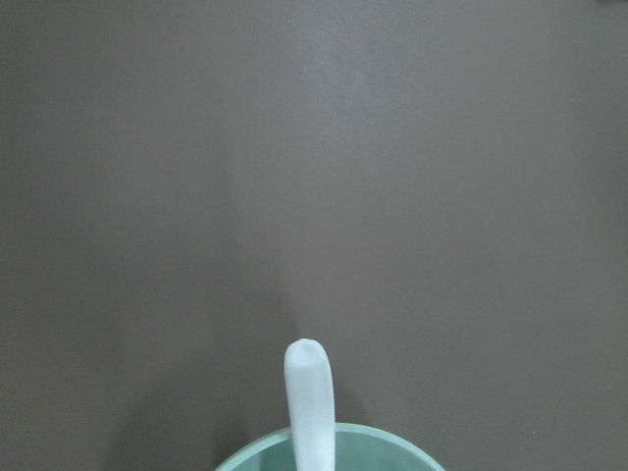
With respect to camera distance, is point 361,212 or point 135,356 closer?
point 135,356

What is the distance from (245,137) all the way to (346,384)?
5.54 inches

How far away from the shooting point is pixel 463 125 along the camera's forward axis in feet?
0.905

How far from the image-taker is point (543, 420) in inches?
10.07

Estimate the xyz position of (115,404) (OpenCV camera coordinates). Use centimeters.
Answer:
(-9.3, 7.8, 21.2)

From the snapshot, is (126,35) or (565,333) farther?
(565,333)

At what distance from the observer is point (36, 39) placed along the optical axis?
232 mm

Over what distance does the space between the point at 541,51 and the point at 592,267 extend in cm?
14.3

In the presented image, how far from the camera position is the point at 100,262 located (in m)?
0.221

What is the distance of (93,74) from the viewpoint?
235 millimetres

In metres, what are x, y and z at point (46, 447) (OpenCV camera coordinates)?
(-0.120, 0.094, 0.204)

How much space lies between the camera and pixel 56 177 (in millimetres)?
223

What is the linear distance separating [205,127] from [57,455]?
0.563 ft

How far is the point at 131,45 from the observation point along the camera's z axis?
242 mm

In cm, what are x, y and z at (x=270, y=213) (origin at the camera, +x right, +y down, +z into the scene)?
(-2.3, -1.3, 24.2)

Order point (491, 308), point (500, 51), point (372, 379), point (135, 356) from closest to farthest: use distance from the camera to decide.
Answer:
point (135, 356) < point (372, 379) < point (491, 308) < point (500, 51)

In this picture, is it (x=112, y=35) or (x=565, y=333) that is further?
(x=565, y=333)

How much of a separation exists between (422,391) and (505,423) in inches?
2.06

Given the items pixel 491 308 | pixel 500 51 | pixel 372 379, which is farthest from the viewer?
pixel 500 51

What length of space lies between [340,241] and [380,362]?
67mm

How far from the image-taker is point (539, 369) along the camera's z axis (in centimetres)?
26.0

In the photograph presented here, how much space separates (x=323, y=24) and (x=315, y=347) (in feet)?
0.605

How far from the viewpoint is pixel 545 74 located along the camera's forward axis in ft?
0.967
